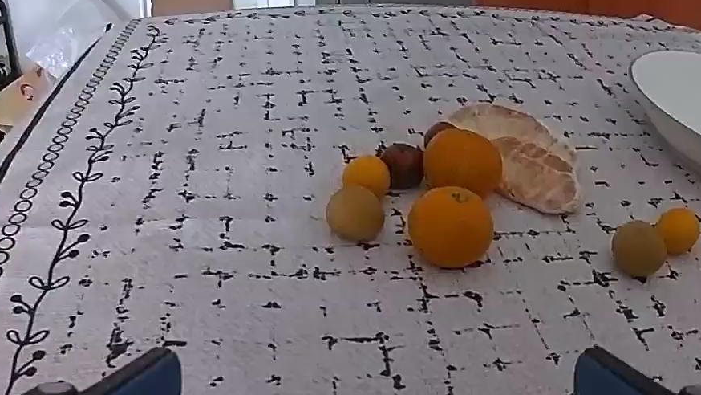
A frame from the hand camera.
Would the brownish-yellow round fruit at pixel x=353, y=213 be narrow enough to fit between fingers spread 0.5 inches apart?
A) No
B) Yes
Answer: A)
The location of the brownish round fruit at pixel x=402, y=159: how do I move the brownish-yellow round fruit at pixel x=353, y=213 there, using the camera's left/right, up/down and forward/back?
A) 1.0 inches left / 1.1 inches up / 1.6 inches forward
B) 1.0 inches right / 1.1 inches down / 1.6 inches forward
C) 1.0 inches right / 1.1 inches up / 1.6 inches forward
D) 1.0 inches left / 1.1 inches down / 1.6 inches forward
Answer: C)
